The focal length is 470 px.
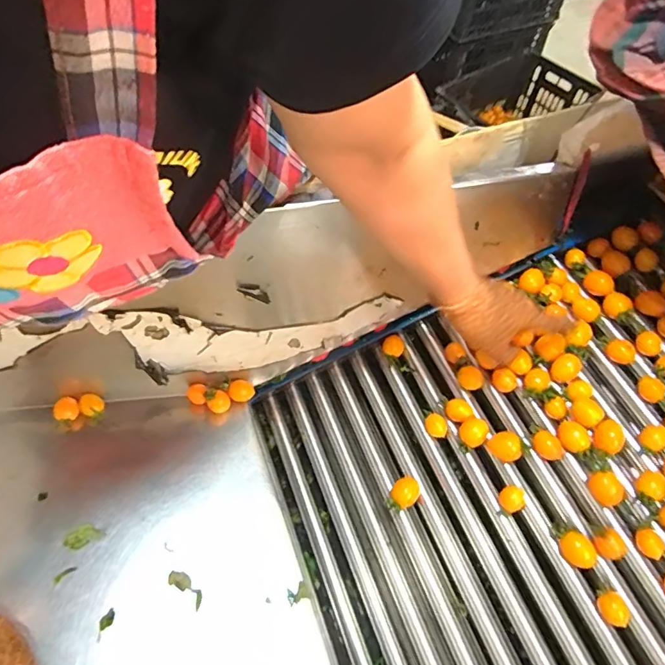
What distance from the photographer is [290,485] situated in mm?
573

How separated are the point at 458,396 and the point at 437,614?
0.226 m

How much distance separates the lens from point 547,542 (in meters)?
0.477

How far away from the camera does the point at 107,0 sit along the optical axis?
0.120m

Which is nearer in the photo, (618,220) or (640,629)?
(640,629)

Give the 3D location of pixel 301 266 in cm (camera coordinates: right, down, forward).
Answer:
(-3.2, -7.0, 50.0)

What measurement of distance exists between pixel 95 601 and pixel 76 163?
1.365ft

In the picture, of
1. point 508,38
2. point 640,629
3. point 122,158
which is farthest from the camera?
point 508,38

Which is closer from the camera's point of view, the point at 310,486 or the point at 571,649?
the point at 571,649

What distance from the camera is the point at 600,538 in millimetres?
451

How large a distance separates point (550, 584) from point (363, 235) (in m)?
0.396

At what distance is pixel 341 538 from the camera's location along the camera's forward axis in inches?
20.93

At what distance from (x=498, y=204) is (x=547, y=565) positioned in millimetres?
377

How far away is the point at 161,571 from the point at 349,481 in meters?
0.216

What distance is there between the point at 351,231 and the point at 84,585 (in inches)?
16.35

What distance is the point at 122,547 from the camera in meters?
0.456

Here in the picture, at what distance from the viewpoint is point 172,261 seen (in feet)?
0.818

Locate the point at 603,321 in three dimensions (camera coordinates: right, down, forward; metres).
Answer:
(0.318, -0.013, 0.552)

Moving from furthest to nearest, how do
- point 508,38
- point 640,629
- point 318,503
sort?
1. point 508,38
2. point 318,503
3. point 640,629

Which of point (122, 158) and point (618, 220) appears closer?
point (122, 158)

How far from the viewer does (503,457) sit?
1.648ft

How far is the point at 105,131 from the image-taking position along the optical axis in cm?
15.0

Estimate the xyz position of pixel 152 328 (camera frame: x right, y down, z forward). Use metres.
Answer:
(-0.187, -0.005, 0.498)
